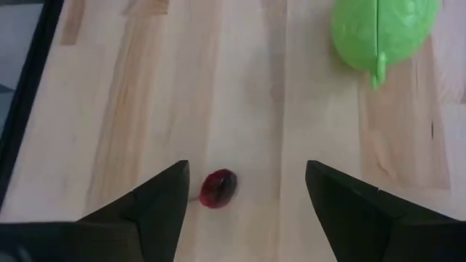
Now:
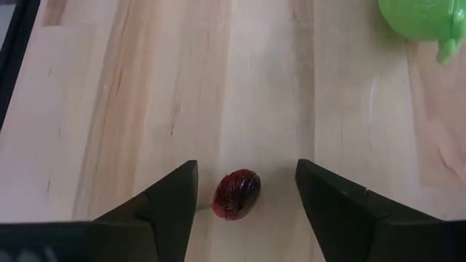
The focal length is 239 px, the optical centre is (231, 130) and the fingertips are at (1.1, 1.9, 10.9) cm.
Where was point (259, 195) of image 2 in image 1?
[235, 189]
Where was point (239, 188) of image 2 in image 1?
[220, 183]
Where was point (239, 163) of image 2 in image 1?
[221, 163]
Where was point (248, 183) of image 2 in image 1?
[227, 180]
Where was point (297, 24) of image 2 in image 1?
[272, 50]
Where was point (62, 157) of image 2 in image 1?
[77, 158]
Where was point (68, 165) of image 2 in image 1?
[82, 165]
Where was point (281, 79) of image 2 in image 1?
[259, 95]
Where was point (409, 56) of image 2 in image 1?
[358, 80]
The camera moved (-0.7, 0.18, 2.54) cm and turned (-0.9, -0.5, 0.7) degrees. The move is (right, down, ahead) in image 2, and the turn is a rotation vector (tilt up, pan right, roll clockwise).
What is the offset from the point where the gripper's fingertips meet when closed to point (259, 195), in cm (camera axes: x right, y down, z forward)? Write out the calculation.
Same point in image 1: (235, 189)
Lens distortion: small
Corrected for the turn = (235, 189) rotated by (0.9, 0.5, -0.7) degrees = (238, 185)
Parallax in x = 238 - 259 = -21 px
Pixels from centre = 238 - 231 = 7 px
Depth = (focal length * move right - pixels from centre * move ahead) / parallax = (239 * (-0.7) - 7 * 2.54) / (-21) = (-167.3 - 17.78) / (-21) = -185.08 / (-21) = 8.8 cm
Right of the camera = (x - centre x) * depth / focal length = (259 - 231) * 8.8 / 239 = 1.0 cm
Down from the camera = (y - centre y) * depth / focal length = (195 - 130) * 8.8 / 239 = 2.4 cm
From the fingertips = (right, down, depth) - fingertips = (1.0, 2.4, 8.8) - (1.1, 1.9, 10.9) = (-0.1, 0.5, -2.1) cm
Between the fingers? yes
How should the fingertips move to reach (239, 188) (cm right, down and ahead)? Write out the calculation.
Same point in image 1: (220, 183)
Lens distortion: small
Corrected for the turn = (220, 183) rotated by (0.9, 0.5, -0.7) degrees = (223, 179)
Parallax in x = 223 - 239 = -16 px
Pixels from centre = 223 - 231 = -8 px
Depth = (focal length * move right - pixels from centre * move ahead) / parallax = (239 * (-0.7) - (-8) * 2.54) / (-16) = (-167.3 - (-20.32)) / (-16) = -146.98 / (-16) = 9.2 cm
Right of the camera = (x - centre x) * depth / focal length = (239 - 231) * 9.2 / 239 = 0.3 cm
Down from the camera = (y - centre y) * depth / focal length = (188 - 130) * 9.2 / 239 = 2.2 cm
From the fingertips = (right, down, depth) - fingertips = (0.3, 2.2, 9.2) - (1.1, 1.9, 10.9) = (-0.8, 0.3, -1.7) cm
Between the fingers? yes
